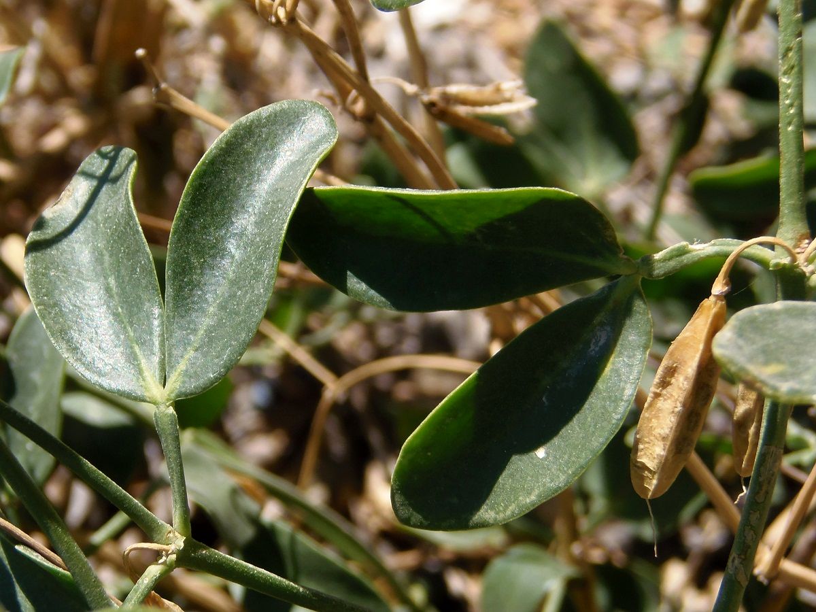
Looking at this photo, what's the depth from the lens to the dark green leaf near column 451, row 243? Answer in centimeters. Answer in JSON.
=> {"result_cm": 12.3}
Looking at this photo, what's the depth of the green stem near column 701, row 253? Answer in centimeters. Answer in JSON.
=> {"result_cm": 11.7}
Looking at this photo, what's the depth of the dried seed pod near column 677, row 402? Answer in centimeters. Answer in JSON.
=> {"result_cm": 11.4}
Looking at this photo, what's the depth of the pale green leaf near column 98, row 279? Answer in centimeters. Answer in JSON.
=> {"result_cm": 13.0}
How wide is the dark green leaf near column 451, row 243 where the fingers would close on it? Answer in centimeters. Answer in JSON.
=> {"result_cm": 1.1}
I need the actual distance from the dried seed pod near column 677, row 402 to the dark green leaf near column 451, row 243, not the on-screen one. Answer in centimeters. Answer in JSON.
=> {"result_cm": 2.5}
